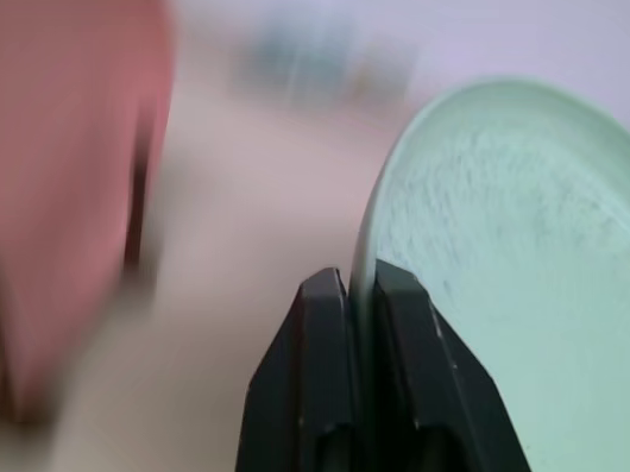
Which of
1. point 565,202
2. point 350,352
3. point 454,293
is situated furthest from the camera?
point 565,202

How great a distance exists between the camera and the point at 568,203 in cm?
17.4

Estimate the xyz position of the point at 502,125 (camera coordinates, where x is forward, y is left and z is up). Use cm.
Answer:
(15.7, -6.2, 3.6)

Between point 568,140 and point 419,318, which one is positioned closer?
point 419,318

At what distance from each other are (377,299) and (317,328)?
1.4 centimetres

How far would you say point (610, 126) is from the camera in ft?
0.599

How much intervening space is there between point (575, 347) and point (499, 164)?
0.062m

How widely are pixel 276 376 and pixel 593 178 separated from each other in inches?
6.60

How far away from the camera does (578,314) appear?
0.504 ft

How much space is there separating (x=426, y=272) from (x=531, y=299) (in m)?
0.044

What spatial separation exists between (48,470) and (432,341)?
18.2 centimetres

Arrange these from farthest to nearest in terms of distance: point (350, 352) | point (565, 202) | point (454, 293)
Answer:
point (565, 202)
point (454, 293)
point (350, 352)

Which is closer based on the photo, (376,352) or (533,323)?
(376,352)

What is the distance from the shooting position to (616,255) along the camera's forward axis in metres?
0.181

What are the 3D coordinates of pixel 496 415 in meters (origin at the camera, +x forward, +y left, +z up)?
(0.063, -0.024, -0.024)

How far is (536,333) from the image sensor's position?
0.138m

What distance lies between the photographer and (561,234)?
0.166 metres

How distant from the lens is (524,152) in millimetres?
164

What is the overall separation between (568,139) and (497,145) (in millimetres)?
40

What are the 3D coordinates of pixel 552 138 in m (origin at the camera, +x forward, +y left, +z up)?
(0.171, -0.085, 0.035)

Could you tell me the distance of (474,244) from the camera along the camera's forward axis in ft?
0.451

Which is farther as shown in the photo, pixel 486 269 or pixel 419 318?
pixel 486 269

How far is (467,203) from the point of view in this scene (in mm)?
141
